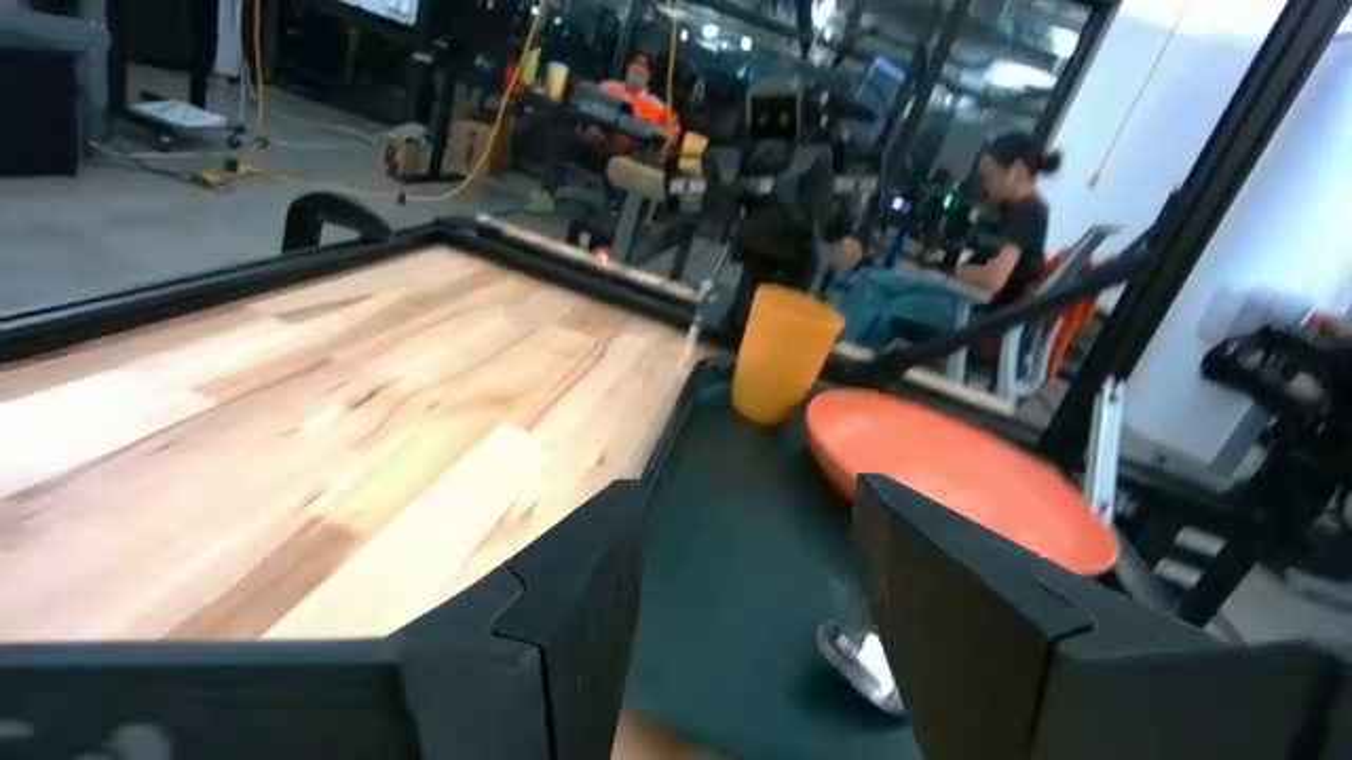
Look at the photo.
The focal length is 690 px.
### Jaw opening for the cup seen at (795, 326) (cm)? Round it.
The cup seen at (795, 326): about 7 cm.

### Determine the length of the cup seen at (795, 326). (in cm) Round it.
It's 12 cm long.

